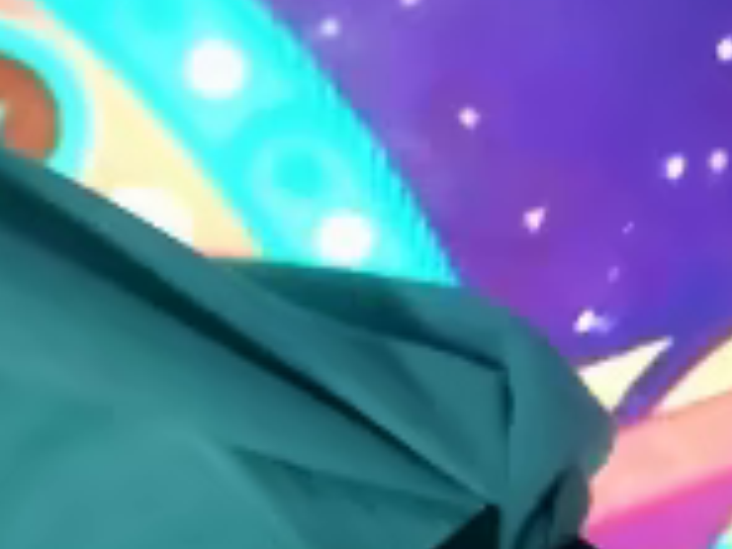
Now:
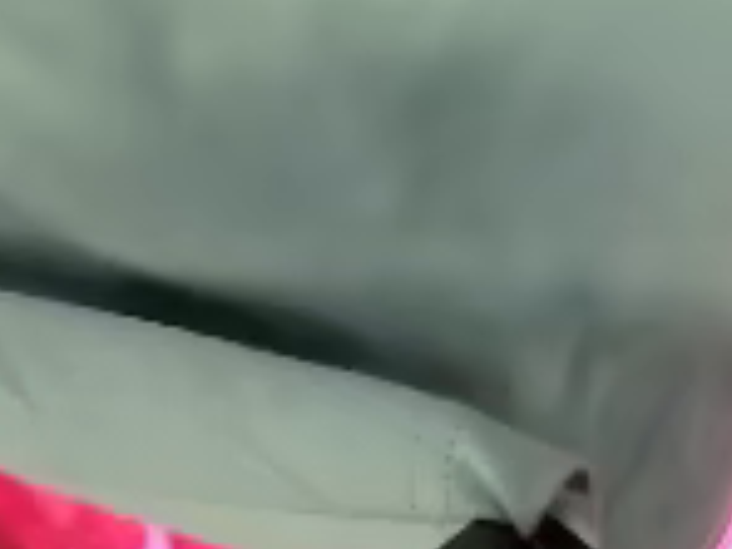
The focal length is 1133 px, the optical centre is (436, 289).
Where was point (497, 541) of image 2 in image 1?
on the gripper
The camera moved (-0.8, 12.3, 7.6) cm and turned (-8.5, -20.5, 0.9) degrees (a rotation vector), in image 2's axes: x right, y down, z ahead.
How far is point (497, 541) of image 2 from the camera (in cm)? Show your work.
Same point in image 1: it moves with the camera, so can't triangulate
Depth ≈ 14.0 cm
